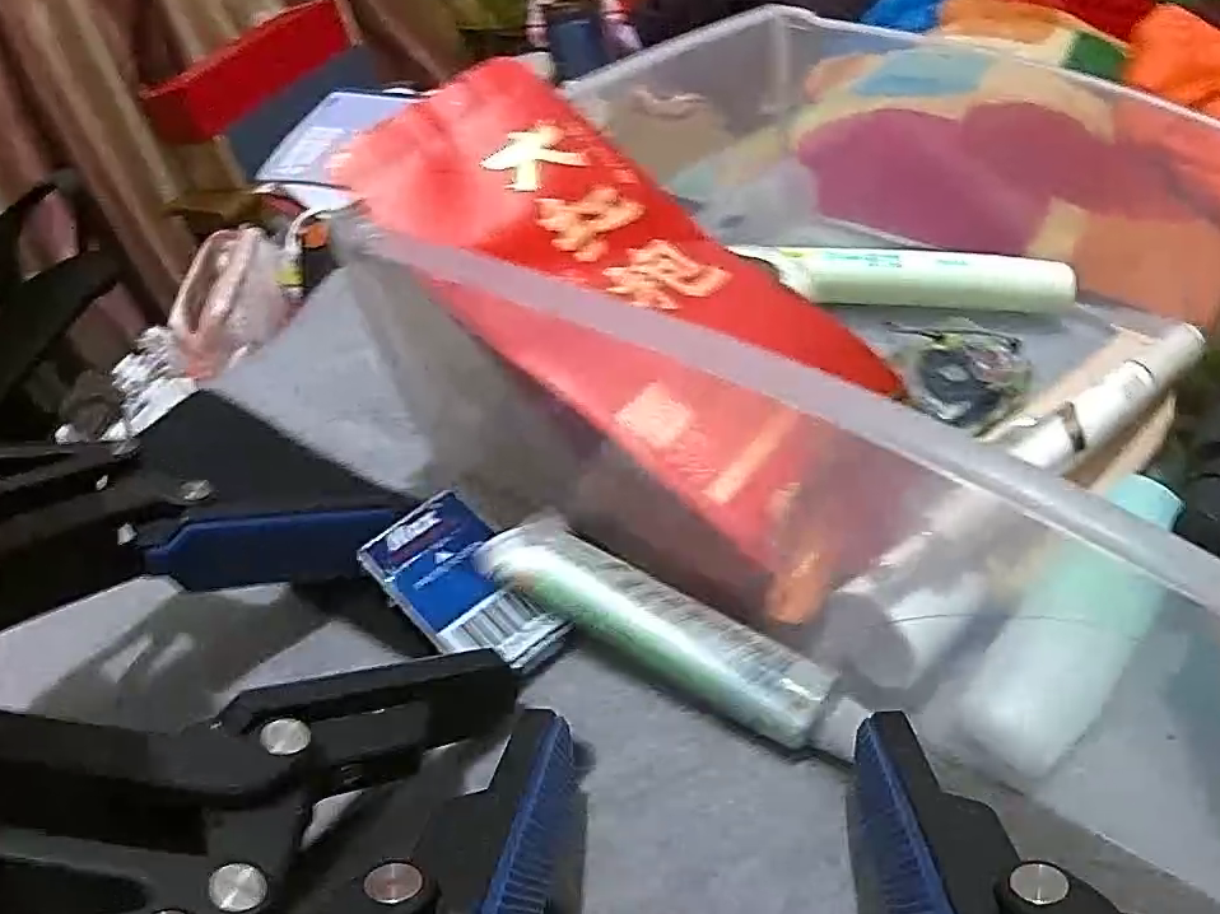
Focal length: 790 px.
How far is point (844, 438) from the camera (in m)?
0.091
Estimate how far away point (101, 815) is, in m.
0.081
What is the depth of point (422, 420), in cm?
17.9
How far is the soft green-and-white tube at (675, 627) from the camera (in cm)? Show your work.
Actual size ≈ 1.7 cm
Opposite edges: (649, 677), (691, 600)
Size in pixels = √((691 − 649)² + (677 − 600)²) = 88 px
Distance = focal length × actual size / size in pixels = 790 × 1.7 / 88 = 15.3 cm
